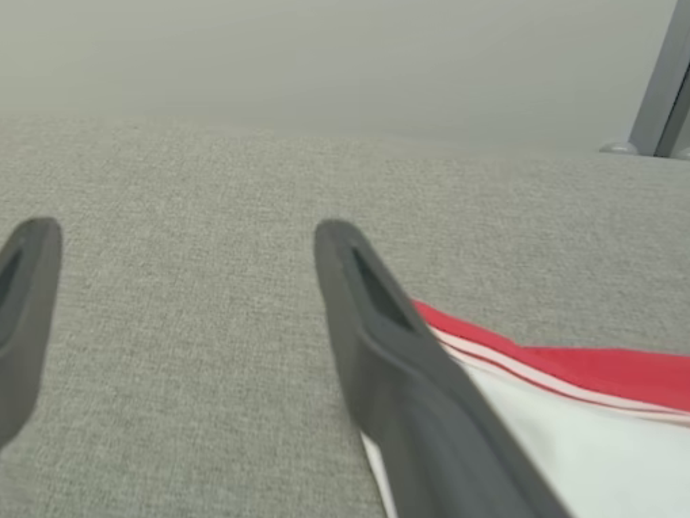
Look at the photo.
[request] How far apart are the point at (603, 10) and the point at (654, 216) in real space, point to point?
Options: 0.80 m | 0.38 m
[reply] 0.38 m
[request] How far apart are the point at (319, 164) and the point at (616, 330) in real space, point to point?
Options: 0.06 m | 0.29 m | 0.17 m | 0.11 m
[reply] 0.17 m
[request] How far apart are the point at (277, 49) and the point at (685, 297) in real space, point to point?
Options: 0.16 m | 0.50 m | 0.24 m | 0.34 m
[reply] 0.50 m
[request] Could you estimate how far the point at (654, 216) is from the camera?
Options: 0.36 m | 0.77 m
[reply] 0.36 m
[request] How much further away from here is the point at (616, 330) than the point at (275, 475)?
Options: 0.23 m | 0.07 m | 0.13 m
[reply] 0.07 m
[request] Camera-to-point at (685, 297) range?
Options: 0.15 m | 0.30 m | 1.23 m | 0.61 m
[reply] 0.30 m
